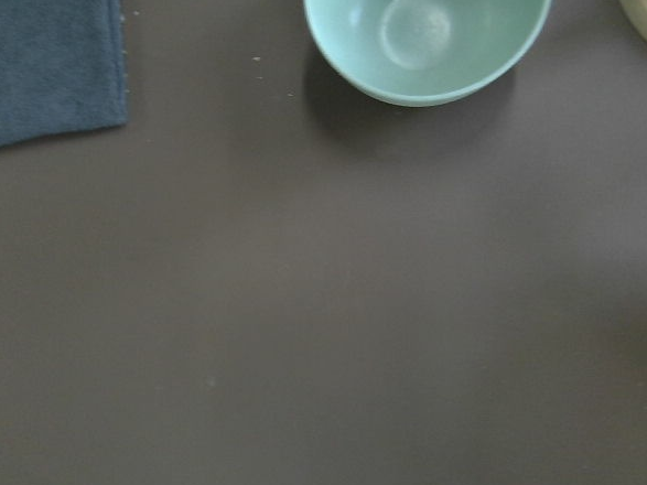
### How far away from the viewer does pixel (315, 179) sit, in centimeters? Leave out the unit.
33.4

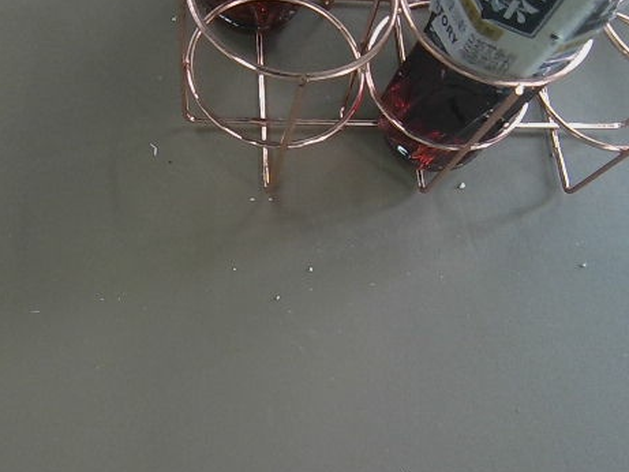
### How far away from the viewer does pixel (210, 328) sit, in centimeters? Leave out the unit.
32.0

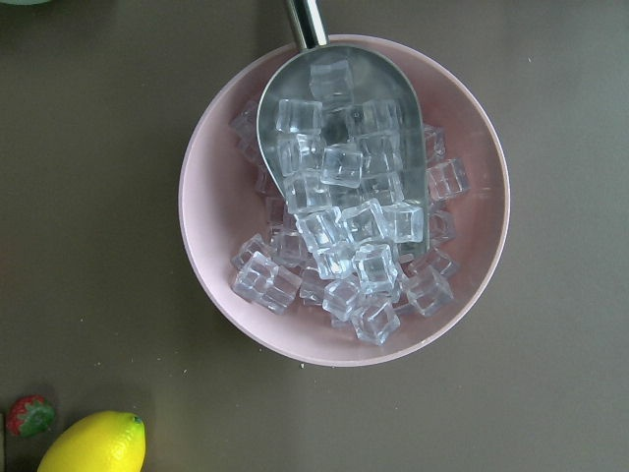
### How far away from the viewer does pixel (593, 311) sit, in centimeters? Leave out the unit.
36.2

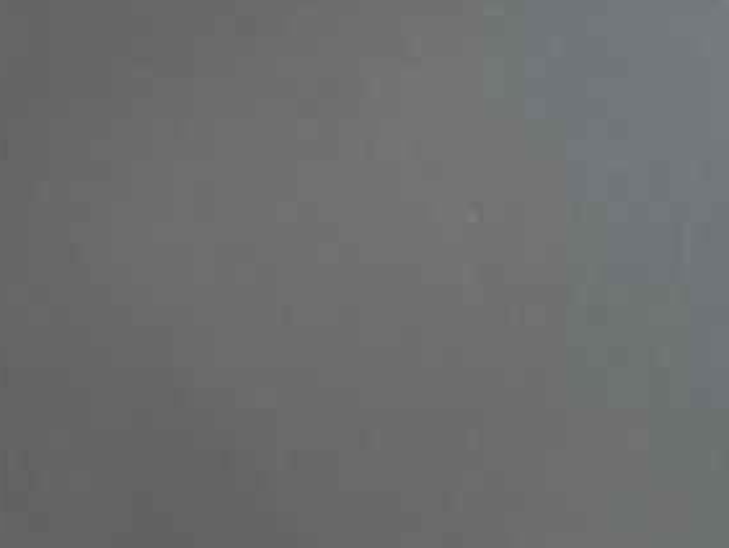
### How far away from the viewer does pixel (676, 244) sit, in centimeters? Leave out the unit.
23.1

